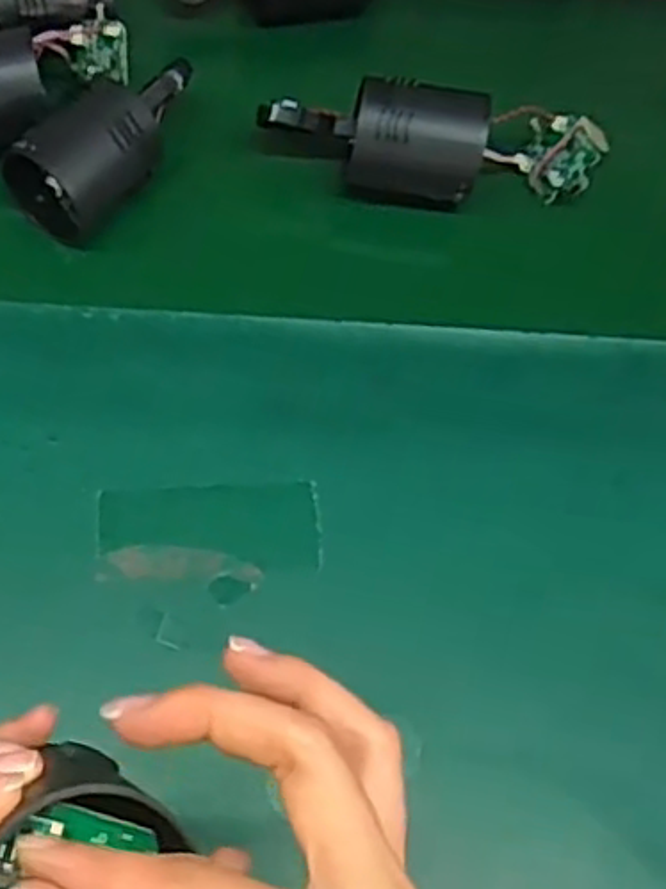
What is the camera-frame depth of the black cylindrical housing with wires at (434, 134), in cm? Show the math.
Opposite edges: (257, 114), (593, 174)
Real size across the view ≈ 17.9 cm
Size in the image = √((593 − 257)² + (174 − 114)²) = 341 px
Focal length ≈ 1020 px
Depth = focal length × real size ÷ size in the image = 1020 × 17.9 ÷ 341 = 53.5 cm
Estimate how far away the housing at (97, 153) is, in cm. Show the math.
Opposite edges: (183, 59), (32, 219)
Real size across the view ≈ 11.5 cm
Size in the image = √((183 − 32)² + (219 − 59)²) = 220 px
Depth = focal length × real size ÷ size in the image = 1020 × 11.5 ÷ 220 = 53.3 cm
